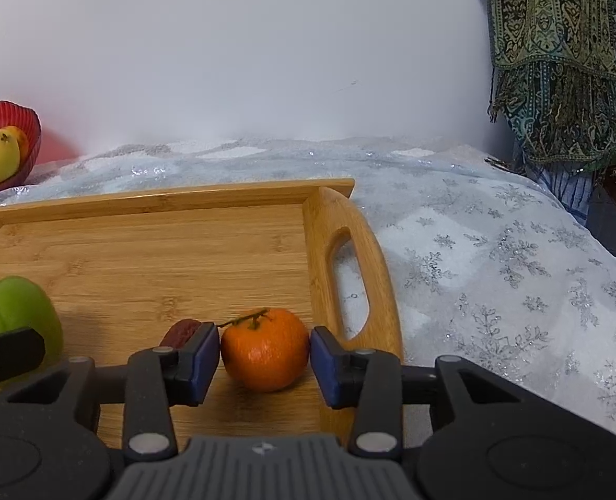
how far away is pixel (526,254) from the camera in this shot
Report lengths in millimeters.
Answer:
About 277 millimeters
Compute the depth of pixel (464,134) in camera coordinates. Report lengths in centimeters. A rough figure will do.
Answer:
About 62 centimeters
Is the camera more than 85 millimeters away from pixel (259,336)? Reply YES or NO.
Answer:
YES
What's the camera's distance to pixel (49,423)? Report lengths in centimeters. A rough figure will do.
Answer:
About 5 centimeters
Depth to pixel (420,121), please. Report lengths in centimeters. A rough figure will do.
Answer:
About 60 centimeters
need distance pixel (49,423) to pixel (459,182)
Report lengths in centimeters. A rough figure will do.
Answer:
About 41 centimeters
